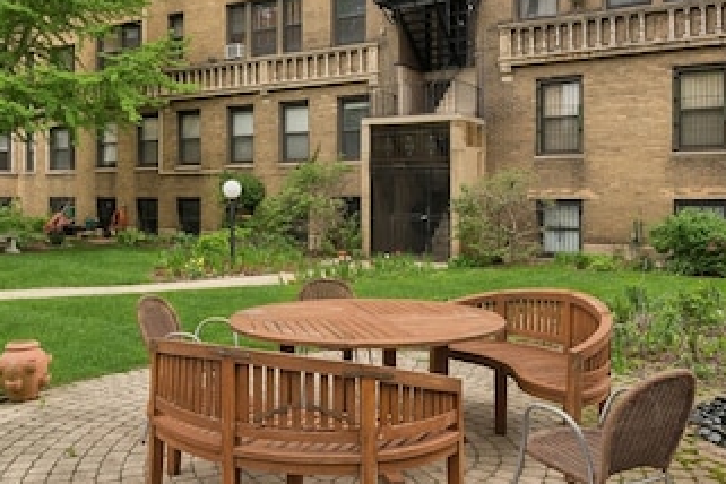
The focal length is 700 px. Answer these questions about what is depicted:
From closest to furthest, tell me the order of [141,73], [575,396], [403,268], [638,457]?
[638,457] → [575,396] → [403,268] → [141,73]

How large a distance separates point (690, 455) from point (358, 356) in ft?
13.4

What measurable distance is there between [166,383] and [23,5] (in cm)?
1818

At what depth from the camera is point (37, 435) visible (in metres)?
5.96

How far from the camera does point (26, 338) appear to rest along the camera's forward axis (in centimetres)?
932

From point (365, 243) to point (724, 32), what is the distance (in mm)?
10869

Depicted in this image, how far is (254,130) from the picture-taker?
24346 mm

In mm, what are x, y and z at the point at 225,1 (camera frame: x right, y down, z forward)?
(-5036, -8788, 24791)

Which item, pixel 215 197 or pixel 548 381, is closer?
pixel 548 381

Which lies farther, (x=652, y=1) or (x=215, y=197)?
(x=215, y=197)

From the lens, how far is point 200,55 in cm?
2546

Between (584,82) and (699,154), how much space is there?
3.42 m

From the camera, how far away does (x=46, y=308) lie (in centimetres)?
1138

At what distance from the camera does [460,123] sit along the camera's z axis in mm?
19357

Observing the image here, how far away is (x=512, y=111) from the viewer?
19987mm

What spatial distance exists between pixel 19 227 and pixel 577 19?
1931 centimetres

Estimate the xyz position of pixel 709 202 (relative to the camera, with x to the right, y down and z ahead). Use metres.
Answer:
(8.50, -1.03, 17.64)

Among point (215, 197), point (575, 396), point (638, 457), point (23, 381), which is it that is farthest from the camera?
point (215, 197)

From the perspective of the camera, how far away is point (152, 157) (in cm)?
2727

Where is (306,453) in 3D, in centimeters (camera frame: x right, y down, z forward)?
(-31, 112, 390)

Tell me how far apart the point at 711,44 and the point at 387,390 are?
54.1ft

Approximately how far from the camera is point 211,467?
17.6ft
